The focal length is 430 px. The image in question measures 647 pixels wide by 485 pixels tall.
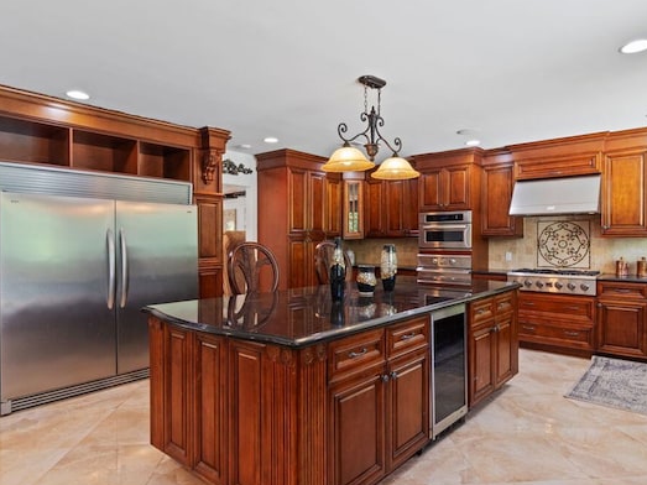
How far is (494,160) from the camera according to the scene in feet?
17.1

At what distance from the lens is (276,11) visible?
2.12m

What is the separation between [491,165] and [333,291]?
3.57 meters

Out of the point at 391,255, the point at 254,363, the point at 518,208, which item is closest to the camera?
the point at 254,363

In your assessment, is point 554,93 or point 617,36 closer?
point 617,36

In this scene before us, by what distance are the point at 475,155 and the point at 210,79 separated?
11.3ft

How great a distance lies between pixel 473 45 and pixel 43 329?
357 centimetres

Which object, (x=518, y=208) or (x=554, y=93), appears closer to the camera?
(x=554, y=93)

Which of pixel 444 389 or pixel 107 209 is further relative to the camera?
pixel 107 209

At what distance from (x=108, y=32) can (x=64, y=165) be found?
1814mm

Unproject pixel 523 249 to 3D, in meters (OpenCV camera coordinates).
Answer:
(2.52, 0.08, 5.31)

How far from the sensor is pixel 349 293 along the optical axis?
2.95 metres

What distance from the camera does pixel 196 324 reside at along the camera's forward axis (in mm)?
1921

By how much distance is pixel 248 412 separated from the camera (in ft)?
5.95

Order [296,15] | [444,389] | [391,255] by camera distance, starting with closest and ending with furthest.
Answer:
[296,15] → [444,389] → [391,255]

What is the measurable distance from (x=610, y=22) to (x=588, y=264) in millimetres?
3421

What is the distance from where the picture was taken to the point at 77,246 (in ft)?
11.3

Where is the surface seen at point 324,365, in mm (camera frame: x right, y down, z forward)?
(6, 496, 1729)

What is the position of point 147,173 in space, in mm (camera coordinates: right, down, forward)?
(-1796, -705, 4432)

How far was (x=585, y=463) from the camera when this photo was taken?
2.32 m

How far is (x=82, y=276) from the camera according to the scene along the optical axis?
346cm

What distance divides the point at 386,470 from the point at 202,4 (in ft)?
7.92

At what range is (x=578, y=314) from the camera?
173 inches
